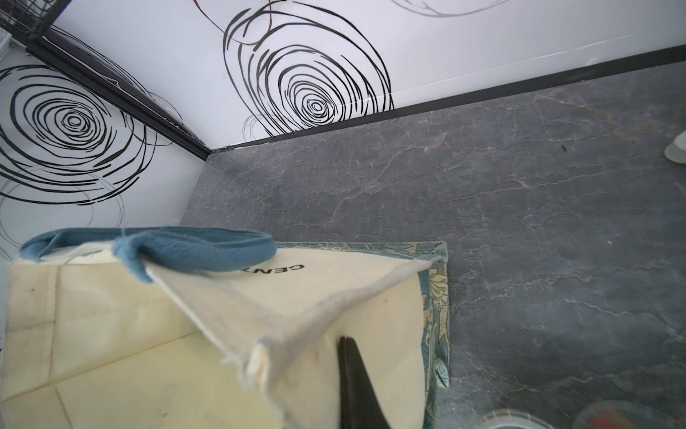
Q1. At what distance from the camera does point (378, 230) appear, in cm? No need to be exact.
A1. 32 centimeters

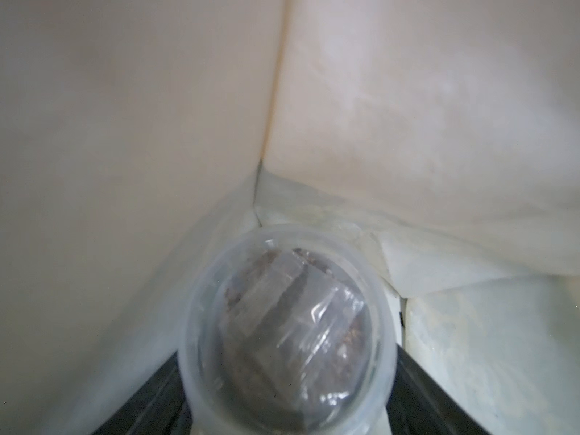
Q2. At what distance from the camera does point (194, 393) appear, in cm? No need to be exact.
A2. 7 centimeters

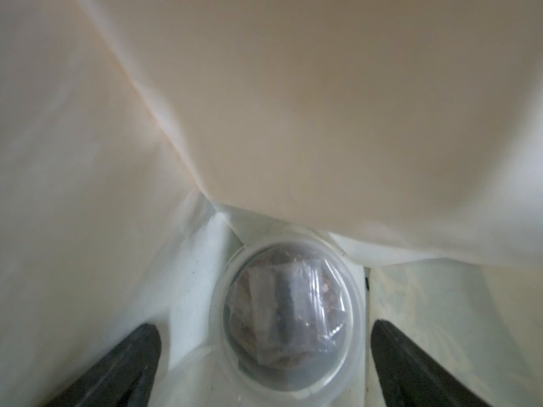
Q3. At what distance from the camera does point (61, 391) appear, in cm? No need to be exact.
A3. 6 centimeters

